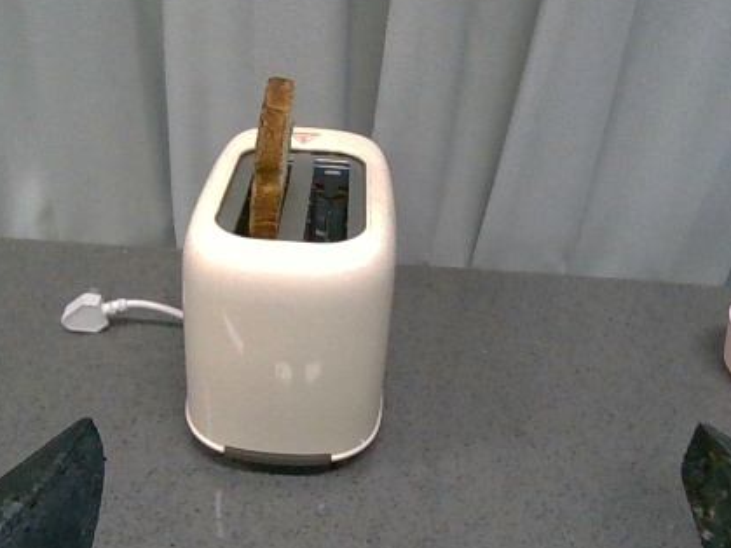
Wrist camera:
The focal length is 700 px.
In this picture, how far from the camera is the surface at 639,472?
About 48.4 centimetres
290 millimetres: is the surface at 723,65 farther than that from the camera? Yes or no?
Yes
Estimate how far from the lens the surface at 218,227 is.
About 39.6 centimetres
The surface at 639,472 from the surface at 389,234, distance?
About 24.7 centimetres
